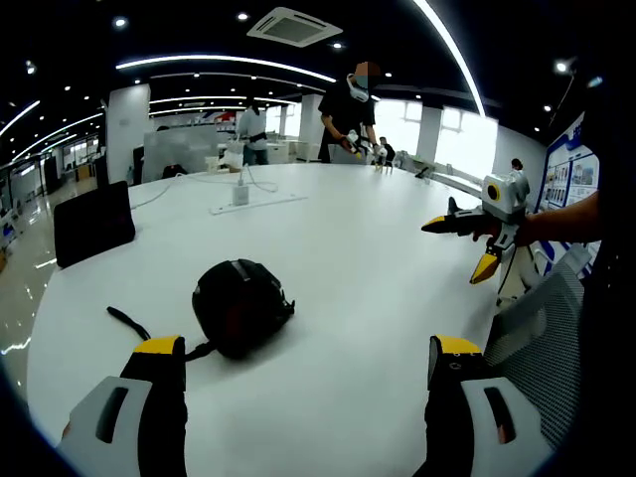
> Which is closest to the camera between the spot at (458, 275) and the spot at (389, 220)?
the spot at (458, 275)
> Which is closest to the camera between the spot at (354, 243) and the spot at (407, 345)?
the spot at (407, 345)
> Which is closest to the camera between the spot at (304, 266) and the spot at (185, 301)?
the spot at (185, 301)
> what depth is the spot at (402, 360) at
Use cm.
19.5 centimeters
